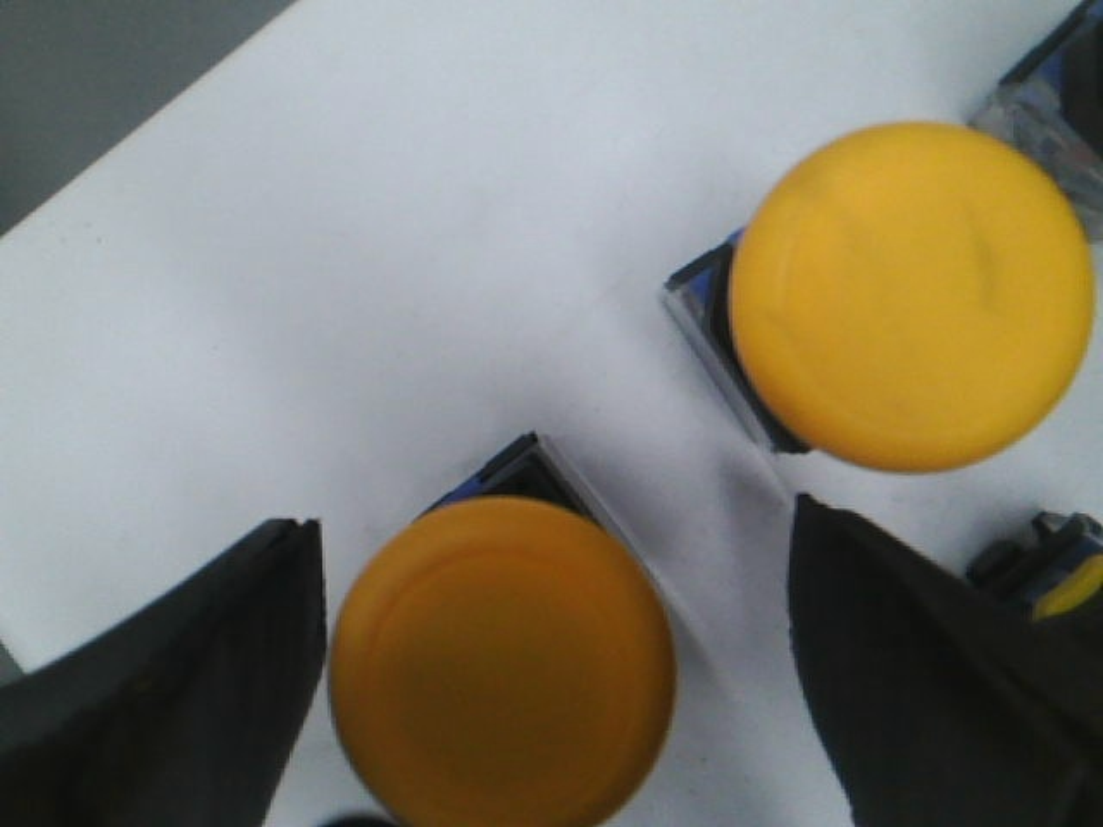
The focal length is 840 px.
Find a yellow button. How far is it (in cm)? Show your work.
Position in the image: (498, 664)
Opposite edges: (368, 787), (638, 565)
Span in the image = sqrt((638 - 368)**2 + (787 - 565)**2) = 350 px
True span ~ 3.8 cm
Depth = focal length * true span / span in the image = 840 * 3.8 / 350 = 9.1 cm
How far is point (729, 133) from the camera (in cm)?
16.6
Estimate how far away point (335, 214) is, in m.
0.17
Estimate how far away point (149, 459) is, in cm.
17.0
